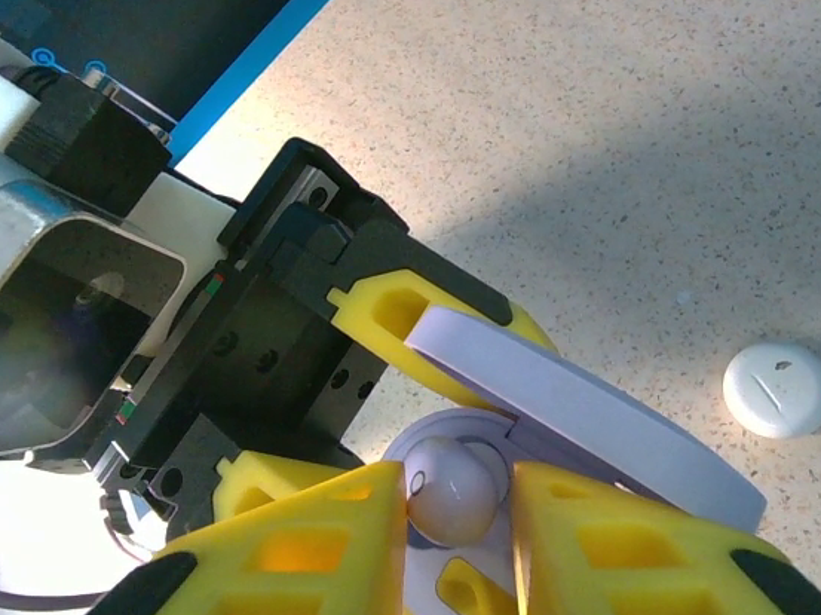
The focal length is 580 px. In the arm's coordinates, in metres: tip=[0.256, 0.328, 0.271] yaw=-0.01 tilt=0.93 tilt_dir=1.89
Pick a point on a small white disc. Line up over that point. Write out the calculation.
Small white disc: pixel (777, 384)
Going straight down, the gripper lands at: (463, 491)
Gap right in the picture ≈ 0.070 m
Gap up in the picture ≈ 0.058 m
Picture right, in the arm's axes = (cos(yaw), sin(yaw)) = (cos(-0.01), sin(-0.01)) = (1.000, -0.010)
Picture up, in the arm's axes = (-sin(yaw), cos(yaw)) = (0.010, 1.000)
Move = gap right * picture right + gap up * picture up = 0.070 * (1.000, -0.010) + 0.058 * (0.010, 1.000) = (0.071, 0.057) m
Goal = tip + move = (0.256, 0.328) + (0.071, 0.057) = (0.327, 0.385) m
Length of the move = sqrt(0.071^2 + 0.057^2) = 0.091 m
Lined up before moving (within 0.02 m)? 0.091 >= 0.02, so no
